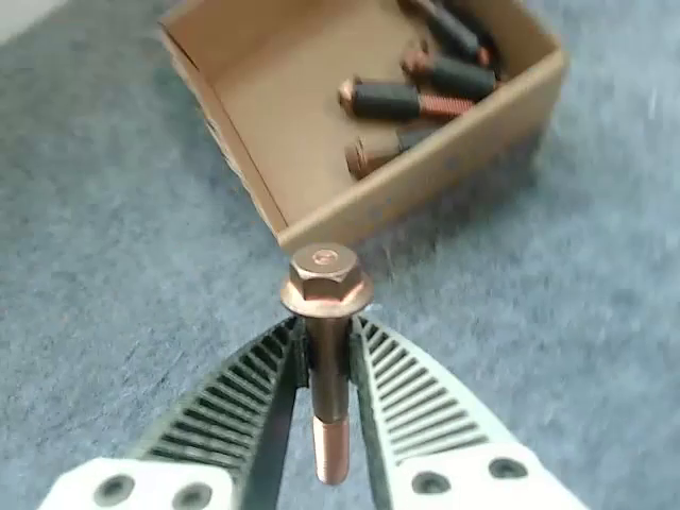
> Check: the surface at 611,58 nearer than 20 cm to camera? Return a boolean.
False
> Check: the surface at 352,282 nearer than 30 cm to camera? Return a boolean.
True
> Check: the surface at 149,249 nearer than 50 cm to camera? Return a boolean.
True
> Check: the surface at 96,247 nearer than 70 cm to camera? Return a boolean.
True
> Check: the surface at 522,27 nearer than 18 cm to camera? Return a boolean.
False
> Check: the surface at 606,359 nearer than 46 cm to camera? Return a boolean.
True
